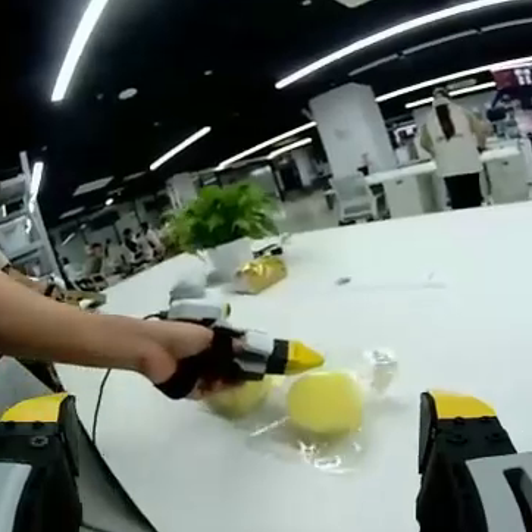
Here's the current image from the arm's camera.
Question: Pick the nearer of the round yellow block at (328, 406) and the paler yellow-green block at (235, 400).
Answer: The round yellow block

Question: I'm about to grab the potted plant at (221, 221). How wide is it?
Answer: 29.0 centimeters

